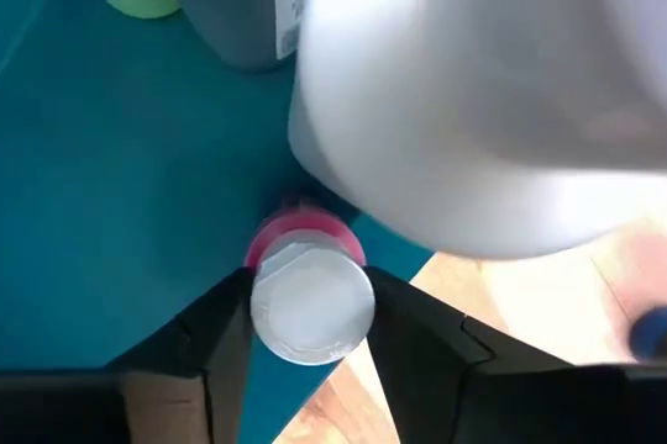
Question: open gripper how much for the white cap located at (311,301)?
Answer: Probably around 0.026 metres.

